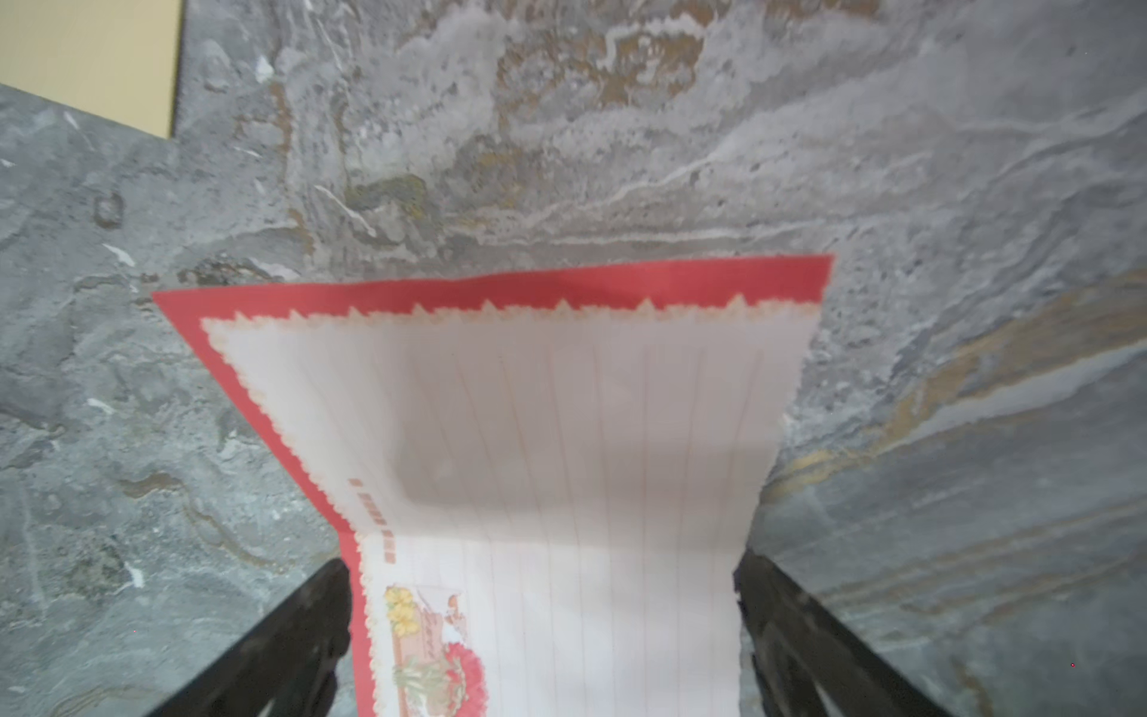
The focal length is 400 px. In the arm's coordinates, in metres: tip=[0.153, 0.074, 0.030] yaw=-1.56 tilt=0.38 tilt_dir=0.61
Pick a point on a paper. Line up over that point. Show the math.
Paper: pixel (508, 584)
Going straight down, the gripper lands at: (571, 525)
Offset right in the picture ≈ -0.020 m
Offset up in the picture ≈ -0.021 m
Picture right, in the arm's axes = (cos(yaw), sin(yaw)) = (cos(-1.56), sin(-1.56)) = (0.011, -1.000)
Picture up, in the arm's axes = (-sin(yaw), cos(yaw)) = (1.000, 0.011)
Move = offset right × picture right + offset up × picture up = -0.020 × (0.011, -1.000) + (-0.021) × (1.000, 0.011) = (-0.021, 0.020) m
Goal = tip + move = (0.153, 0.074) + (-0.021, 0.020) = (0.132, 0.094) m
Distance to move = √((-0.021)² + 0.020²) = 0.029 m
Lined up before the move (within 0.02 m)? 0.029 ≥ 0.02, so no
